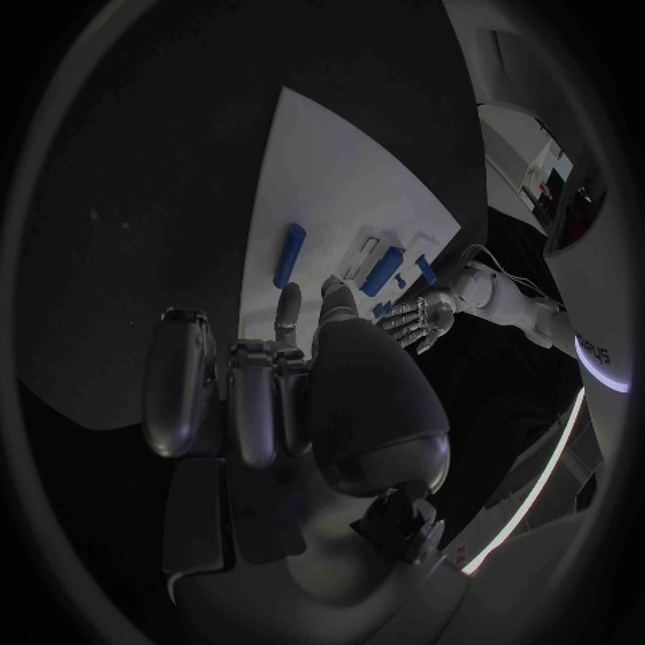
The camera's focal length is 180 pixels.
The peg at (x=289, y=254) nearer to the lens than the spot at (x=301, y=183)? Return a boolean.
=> False
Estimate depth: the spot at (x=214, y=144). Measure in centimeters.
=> About 6.8 cm.
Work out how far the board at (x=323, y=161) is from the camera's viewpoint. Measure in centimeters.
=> About 9.9 cm.
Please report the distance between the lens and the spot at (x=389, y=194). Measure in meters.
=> About 0.143 m.
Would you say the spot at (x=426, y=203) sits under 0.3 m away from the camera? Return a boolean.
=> True
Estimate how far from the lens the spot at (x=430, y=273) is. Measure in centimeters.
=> About 24.8 cm.
